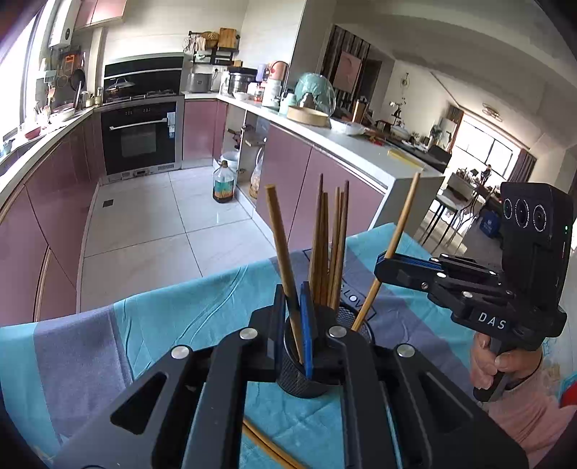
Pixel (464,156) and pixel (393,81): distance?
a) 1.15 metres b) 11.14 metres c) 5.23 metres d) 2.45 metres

d

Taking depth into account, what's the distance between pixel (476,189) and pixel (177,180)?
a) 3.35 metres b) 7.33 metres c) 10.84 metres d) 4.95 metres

d

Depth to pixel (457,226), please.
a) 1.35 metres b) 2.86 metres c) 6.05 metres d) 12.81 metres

b

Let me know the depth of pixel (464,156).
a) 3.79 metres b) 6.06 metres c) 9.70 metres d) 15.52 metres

a

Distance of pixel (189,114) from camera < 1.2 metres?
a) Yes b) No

b

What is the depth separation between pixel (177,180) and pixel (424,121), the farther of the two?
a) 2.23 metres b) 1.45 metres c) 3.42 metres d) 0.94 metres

a

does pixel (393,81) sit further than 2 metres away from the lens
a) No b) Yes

b

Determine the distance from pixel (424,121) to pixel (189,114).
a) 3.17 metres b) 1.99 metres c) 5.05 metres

c

